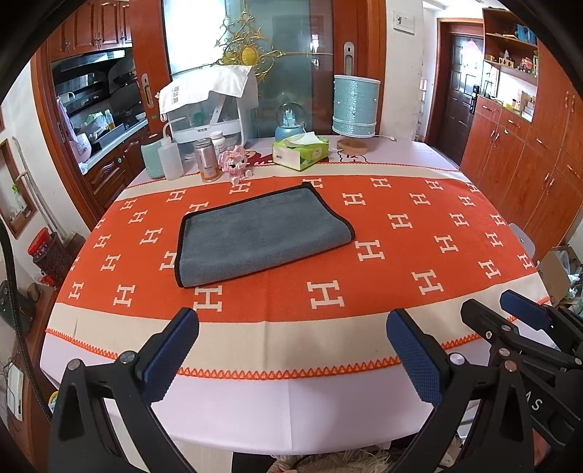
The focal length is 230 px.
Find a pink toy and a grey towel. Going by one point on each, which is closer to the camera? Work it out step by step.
Pink toy: at (233, 163), depth ≈ 50.1 cm
Grey towel: at (262, 232), depth ≈ 39.4 cm
Compare the depths: 39.4 < 50.1
Answer: grey towel
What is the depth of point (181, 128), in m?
0.603
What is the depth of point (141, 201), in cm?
52.6
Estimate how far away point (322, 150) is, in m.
0.579
